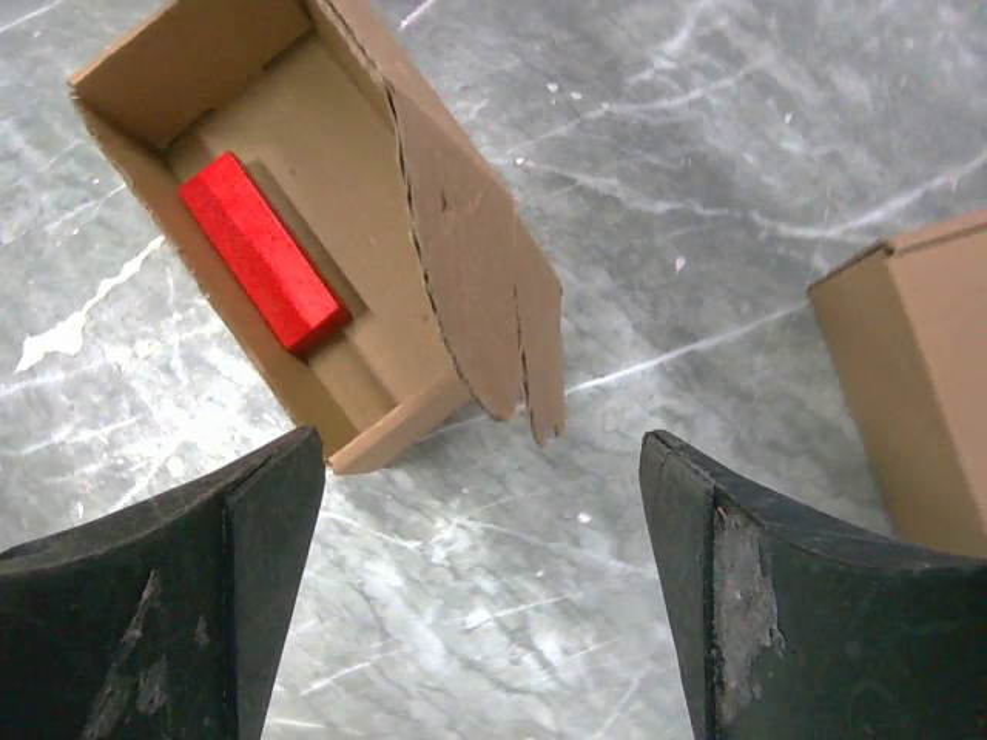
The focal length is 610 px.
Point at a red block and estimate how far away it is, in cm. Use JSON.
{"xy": [303, 312], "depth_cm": 23.9}
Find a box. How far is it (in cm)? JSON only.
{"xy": [902, 309], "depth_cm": 17.6}
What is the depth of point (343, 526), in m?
0.245
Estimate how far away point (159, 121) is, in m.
0.255
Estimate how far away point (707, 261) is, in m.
0.243
